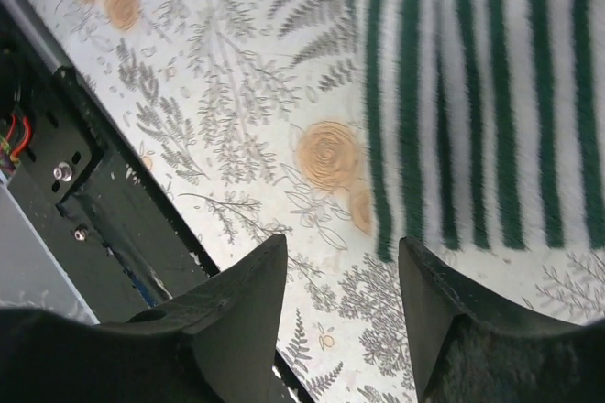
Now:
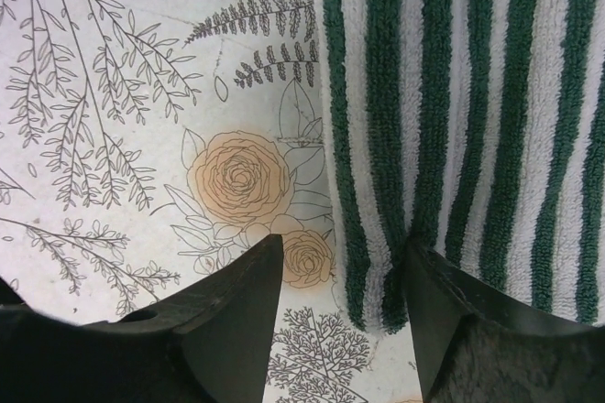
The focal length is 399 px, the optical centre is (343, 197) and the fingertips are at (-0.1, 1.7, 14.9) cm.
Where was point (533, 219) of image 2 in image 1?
[535, 154]
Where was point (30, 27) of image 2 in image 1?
[209, 75]
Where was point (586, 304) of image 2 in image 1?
[595, 225]
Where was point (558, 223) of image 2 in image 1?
[558, 157]
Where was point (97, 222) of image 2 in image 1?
[243, 193]
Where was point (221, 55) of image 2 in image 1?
[310, 72]
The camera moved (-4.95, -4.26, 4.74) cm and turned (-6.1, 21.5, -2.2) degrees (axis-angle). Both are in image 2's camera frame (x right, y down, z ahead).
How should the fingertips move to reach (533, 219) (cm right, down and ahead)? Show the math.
Same point in image 1: (535, 154)
Lens distortion: small
Without the rotation = (535, 154) rotated by (6.1, -21.5, 2.2) degrees = (376, 120)
Shift in x = 376 − 533 = -157 px
Pixels from centre = 376 − 343 = 33 px
Depth = (focal length × move right − pixels from centre × move ahead) ÷ shift = (399 × (-4.95) − 33 × 4.74) ÷ (-157) = (-1975.05 − 156.42) ÷ (-157) = -2131.47 ÷ (-157) = 13.6 cm
Right of the camera = (x − centre x) × depth ÷ focal length = (533 − 343) × 13.6 ÷ 399 = 6.5 cm
Down from the camera = (y − centre y) × depth ÷ focal length = (219 − 197) × 13.6 ÷ 399 = 0.7 cm
Offset = (right, down, depth) − fingertips = (6.5, 0.7, 13.6) − (-0.1, 1.7, 14.9) = (6.6, -1.0, -1.3) cm
Between the fingers? no
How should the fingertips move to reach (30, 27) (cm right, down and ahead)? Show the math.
Same point in image 1: (209, 75)
Lens distortion: small
Without the rotation = (209, 75) rotated by (6.1, -21.5, 2.2) degrees = (3, -20)
Shift in y = -20 − 27 = -47 px
Pixels from centre = -20 − 197 = -217 px
Depth = (focal length × move down − pixels from centre × move ahead) ÷ shift = (399 × (-4.26) − (-217) × 4.74) ÷ (-47) = (-1699.74 − (-1028.58)) ÷ (-47) = -671.16 ÷ (-47) = 14.3 cm
Right of the camera ≈ -11.4 cm
Down from the camera ≈ -6.2 cm
Offset = (right, down, depth) − fingertips = (-11.4, -6.2, 14.3) − (-0.1, 1.7, 14.9) = (-11.3, -7.9, -0.6) cm
Between the fingers? no
